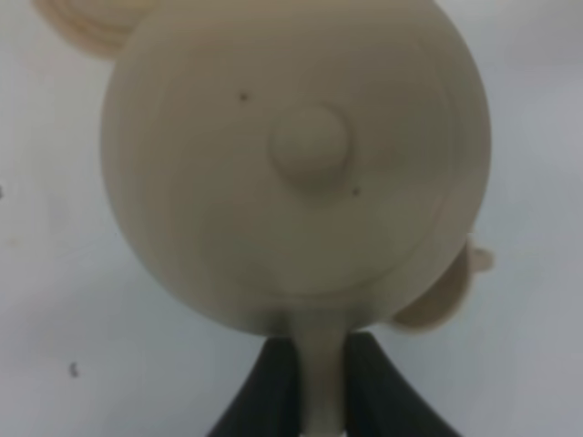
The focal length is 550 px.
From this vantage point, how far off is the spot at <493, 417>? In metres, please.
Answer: 0.344 m
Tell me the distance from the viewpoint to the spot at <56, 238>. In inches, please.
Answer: 8.7 in
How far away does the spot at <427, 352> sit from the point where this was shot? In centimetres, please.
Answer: 31.1 cm
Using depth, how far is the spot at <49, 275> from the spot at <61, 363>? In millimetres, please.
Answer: 37 mm
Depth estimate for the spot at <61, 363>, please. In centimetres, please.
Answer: 22.6 cm
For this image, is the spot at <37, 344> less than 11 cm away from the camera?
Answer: no
